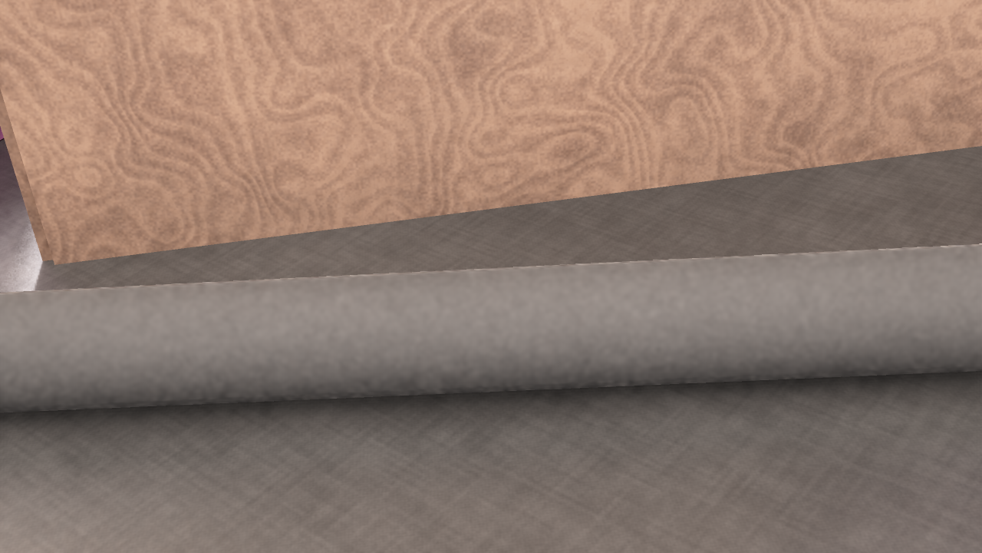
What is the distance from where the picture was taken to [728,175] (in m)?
0.323

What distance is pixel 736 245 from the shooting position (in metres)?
0.295

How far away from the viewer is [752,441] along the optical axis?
0.234 meters

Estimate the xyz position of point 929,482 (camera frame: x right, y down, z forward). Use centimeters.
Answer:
(7.9, 3.7, 22.1)

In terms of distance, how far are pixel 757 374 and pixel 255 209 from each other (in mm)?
137

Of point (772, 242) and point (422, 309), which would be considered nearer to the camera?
point (422, 309)

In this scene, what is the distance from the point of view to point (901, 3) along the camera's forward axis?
0.998ft

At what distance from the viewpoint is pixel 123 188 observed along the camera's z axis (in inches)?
11.96

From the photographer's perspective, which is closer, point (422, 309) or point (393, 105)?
point (422, 309)

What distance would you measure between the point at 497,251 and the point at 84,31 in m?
0.109

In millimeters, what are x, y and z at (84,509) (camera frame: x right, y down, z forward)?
(-77, 44, 232)

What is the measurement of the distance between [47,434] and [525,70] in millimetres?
138

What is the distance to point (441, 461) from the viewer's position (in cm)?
23.6

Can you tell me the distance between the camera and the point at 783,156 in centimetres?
32.2

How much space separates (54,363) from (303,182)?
0.087 m

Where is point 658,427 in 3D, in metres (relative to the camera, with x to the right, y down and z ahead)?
(0.033, 0.029, 0.240)

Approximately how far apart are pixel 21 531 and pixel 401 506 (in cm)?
7.1

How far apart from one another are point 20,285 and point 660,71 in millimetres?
167

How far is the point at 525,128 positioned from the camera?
0.309 meters

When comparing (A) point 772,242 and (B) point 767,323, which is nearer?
(B) point 767,323

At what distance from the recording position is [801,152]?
323 mm
